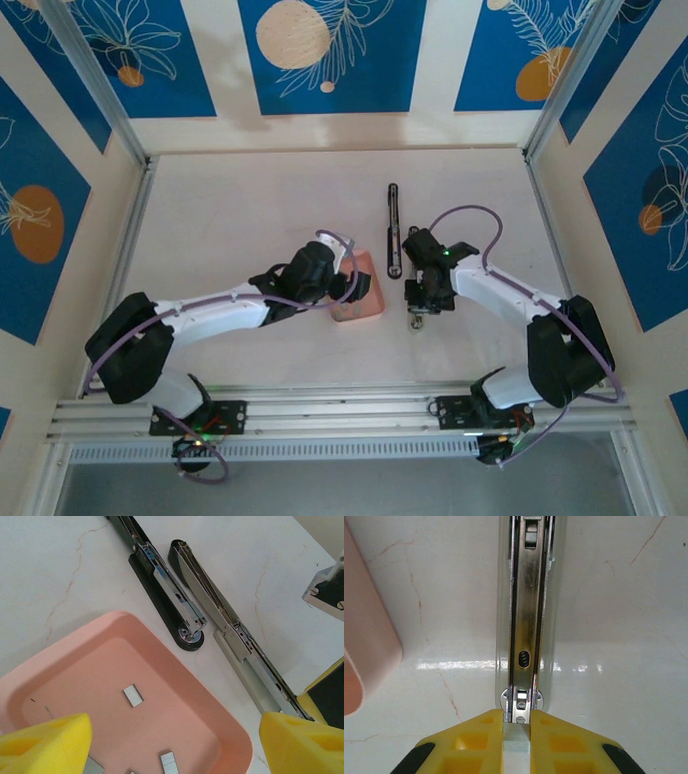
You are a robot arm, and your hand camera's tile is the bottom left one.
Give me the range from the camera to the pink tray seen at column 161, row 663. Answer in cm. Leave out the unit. 21.3
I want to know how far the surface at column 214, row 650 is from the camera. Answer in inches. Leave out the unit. 10.3
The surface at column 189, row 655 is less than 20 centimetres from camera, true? no
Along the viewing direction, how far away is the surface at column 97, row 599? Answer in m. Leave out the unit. 0.244
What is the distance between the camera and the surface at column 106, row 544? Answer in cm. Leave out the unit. 28.4
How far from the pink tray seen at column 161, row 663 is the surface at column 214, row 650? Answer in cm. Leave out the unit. 8.1
